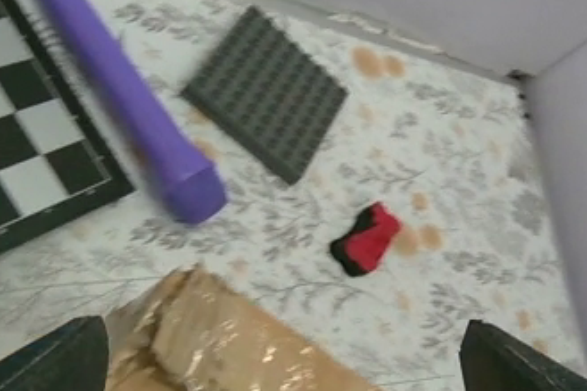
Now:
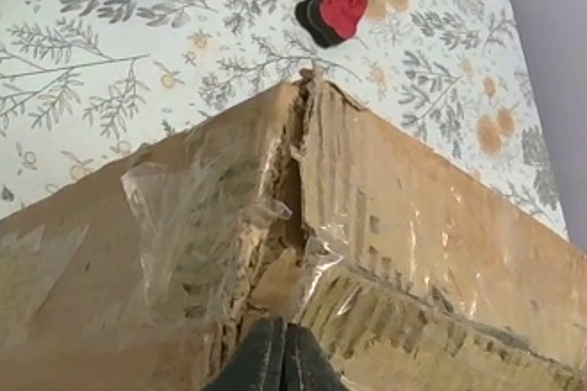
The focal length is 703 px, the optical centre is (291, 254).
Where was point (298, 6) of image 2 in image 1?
[333, 242]
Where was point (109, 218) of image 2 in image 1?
hidden
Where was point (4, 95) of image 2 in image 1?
[75, 296]
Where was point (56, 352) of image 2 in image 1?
out of view
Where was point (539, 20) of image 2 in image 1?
[586, 262]
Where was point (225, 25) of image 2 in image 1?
[263, 255]
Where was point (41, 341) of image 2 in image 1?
out of view
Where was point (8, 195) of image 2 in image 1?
hidden
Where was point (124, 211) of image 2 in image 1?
hidden
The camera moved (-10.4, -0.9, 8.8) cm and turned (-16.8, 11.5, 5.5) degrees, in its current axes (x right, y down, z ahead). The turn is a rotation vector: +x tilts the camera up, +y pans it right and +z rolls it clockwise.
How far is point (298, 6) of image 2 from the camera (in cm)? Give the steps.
In image 1: (333, 242)
Lens distortion: small
With the camera's turn undone = (333, 242) rotated by (16.8, -11.5, -5.5) degrees = (177, 30)
Disparity in x = 177 - 298 = -121 px
Pixels from centre = 177 - 291 = -114 px
Depth = (focal length * move right - pixels from centre * move ahead) / disparity = (703 * (-10.4) - (-114) * 8.8) / (-121) = (-7311.2 - (-1003.2)) / (-121) = -6308 / (-121) = 52.1 cm
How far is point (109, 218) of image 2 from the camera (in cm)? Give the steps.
In image 1: hidden, so can't triangulate
Depth by eye: about 22.5 cm
